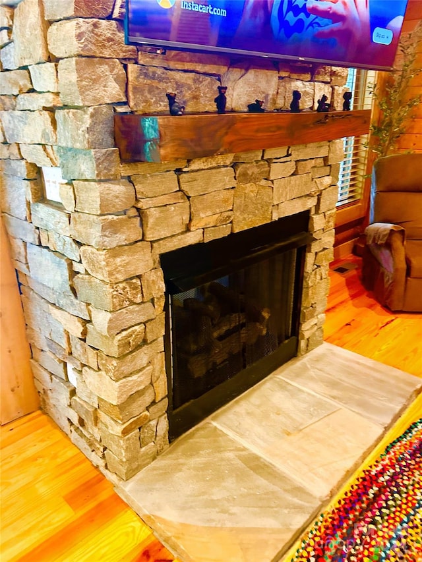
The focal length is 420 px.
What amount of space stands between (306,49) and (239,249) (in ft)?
2.83

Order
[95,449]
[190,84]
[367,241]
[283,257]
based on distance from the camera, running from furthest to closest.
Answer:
1. [367,241]
2. [283,257]
3. [95,449]
4. [190,84]

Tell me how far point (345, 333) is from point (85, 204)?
209 centimetres

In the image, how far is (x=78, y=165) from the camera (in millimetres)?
1359

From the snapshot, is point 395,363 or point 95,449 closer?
point 95,449

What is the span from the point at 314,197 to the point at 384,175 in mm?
1502

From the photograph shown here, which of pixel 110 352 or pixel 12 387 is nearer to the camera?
pixel 110 352

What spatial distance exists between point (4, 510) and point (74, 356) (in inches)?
25.5

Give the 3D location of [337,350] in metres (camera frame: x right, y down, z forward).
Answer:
(0.79, 0.44, 2.67)

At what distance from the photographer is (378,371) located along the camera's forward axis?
8.07 feet

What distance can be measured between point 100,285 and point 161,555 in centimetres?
97

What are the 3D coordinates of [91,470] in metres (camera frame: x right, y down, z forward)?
(-0.52, 0.83, 1.85)

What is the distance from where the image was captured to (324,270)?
2520 millimetres

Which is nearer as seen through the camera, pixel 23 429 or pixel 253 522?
pixel 253 522

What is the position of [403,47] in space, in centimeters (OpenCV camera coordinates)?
(174, -211, 384)

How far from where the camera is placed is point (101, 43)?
1.23m

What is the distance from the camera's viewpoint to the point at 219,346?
2062 mm

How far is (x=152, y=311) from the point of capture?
1.61m

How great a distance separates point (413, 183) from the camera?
3.40 meters

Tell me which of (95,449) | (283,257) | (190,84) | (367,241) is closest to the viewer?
(190,84)

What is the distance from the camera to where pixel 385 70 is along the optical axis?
2164 mm

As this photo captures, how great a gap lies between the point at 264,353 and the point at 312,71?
1431mm

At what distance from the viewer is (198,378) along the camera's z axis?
2.01 metres
